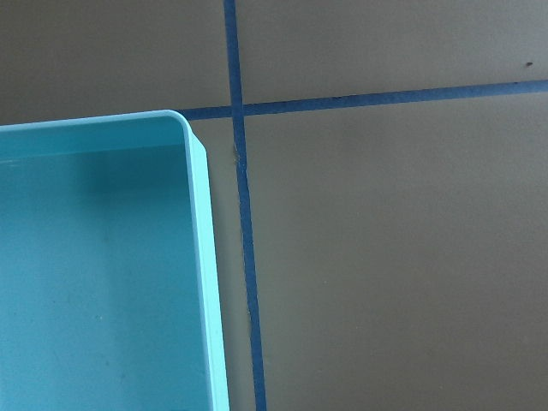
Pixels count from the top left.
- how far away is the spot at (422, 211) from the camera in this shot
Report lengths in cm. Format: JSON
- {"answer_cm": 35.6}
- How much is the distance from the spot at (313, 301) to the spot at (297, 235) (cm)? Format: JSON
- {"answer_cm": 6.3}
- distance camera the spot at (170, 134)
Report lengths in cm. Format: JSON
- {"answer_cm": 31.5}
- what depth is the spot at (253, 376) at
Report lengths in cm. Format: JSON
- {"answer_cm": 36.9}
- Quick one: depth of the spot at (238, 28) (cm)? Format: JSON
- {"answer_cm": 34.8}
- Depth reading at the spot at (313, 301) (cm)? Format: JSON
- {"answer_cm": 36.4}
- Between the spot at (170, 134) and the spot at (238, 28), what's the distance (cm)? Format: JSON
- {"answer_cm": 11.6}
